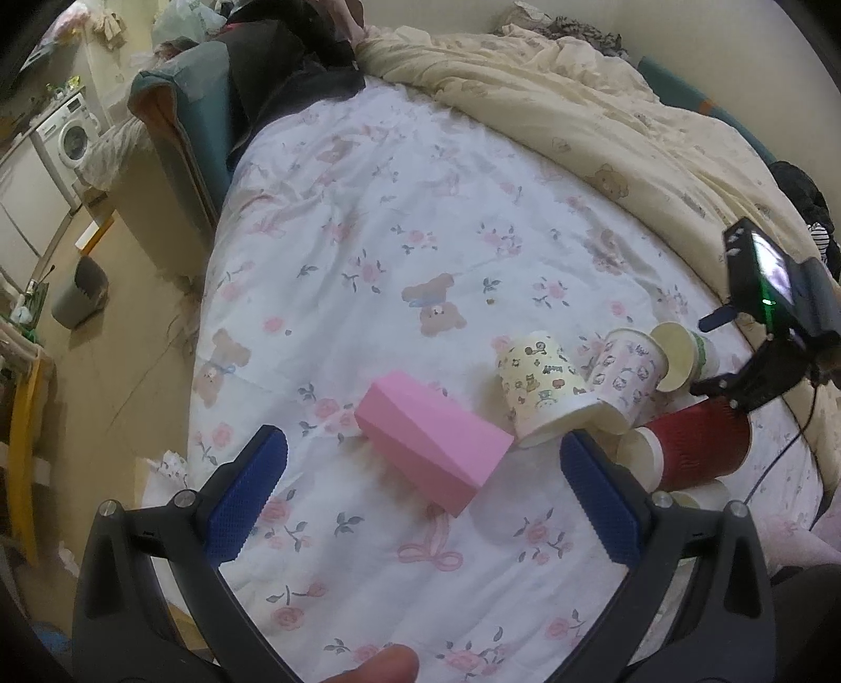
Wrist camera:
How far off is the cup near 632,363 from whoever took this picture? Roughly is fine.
The cup near 632,363 sits about 22 centimeters away.
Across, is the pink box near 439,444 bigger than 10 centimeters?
No.
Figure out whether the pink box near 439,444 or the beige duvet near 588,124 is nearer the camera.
It looks like the pink box is nearer.
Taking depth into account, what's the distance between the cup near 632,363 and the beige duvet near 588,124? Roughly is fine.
41 centimeters
